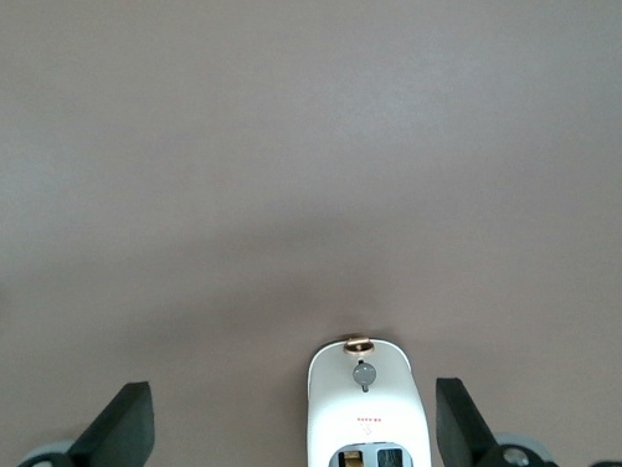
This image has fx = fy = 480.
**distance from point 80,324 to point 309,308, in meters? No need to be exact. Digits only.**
0.32

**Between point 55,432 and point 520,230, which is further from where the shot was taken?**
point 55,432

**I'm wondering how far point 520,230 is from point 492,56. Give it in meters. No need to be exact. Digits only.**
0.22

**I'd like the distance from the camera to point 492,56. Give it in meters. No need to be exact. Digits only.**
0.58

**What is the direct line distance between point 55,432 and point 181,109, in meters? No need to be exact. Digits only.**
0.50

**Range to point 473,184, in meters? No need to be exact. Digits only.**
0.60

